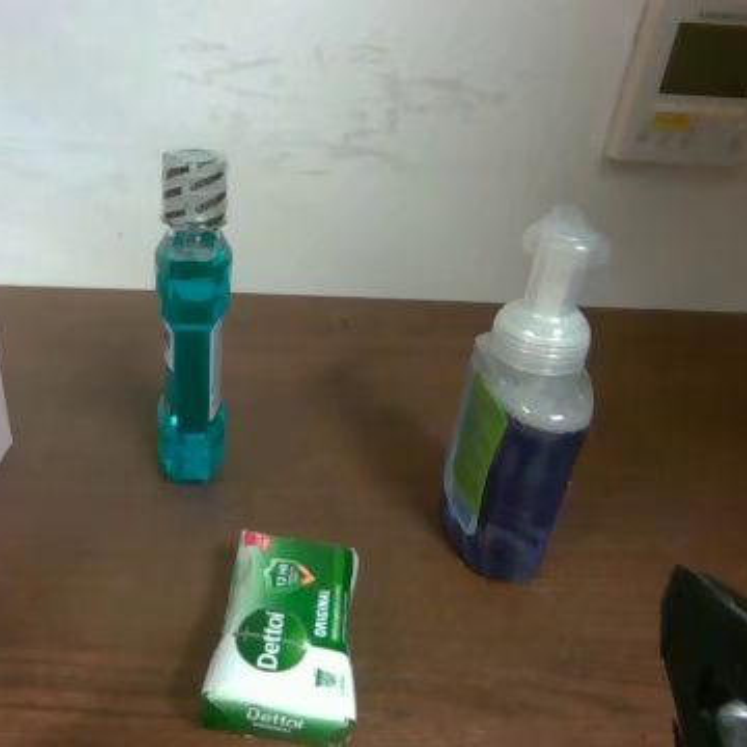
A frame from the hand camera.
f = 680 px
**Question:** If the wrist rolled 180 degrees so the camera is upside down, would the green soap pack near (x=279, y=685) show up to the right or left of the bottle near (x=528, y=407)?
1) right 2) left
**Answer:** 1)

**Question:** Tapping the bottle near (x=528, y=407) on its left side as the camera sees it: will that move the bottle near (x=528, y=407) away from the green soap pack?
1) no 2) yes
**Answer:** 2)

